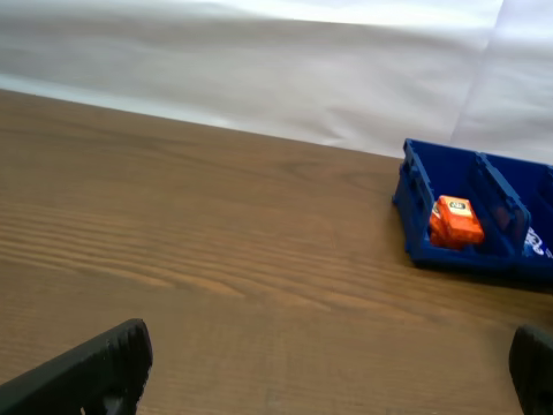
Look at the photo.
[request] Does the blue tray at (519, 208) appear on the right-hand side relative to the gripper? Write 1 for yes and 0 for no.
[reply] 1
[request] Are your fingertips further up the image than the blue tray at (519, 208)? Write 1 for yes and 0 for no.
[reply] 0
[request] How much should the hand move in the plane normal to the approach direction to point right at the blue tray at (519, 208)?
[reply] 17.6 cm right, then 8.8 cm down
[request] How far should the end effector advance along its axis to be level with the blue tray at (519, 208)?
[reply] 26.8 cm
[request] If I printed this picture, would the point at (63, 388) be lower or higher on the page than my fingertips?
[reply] lower
